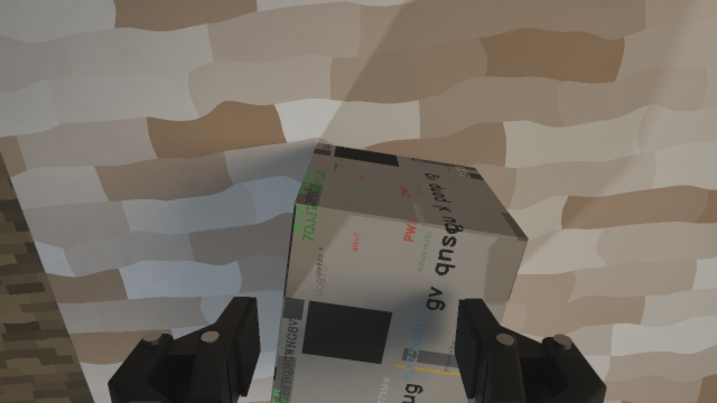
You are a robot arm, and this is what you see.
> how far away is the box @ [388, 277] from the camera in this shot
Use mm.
roughly 155 mm
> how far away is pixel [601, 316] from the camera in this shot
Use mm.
roughly 251 mm
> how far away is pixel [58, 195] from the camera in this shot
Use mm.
roughly 230 mm
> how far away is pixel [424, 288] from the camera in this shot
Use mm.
roughly 156 mm
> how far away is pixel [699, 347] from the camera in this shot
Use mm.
roughly 258 mm
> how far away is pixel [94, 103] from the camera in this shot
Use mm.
roughly 214 mm
